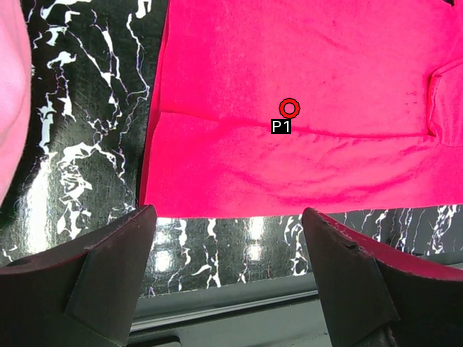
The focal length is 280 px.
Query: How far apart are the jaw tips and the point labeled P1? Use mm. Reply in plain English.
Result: That's about 218 millimetres.
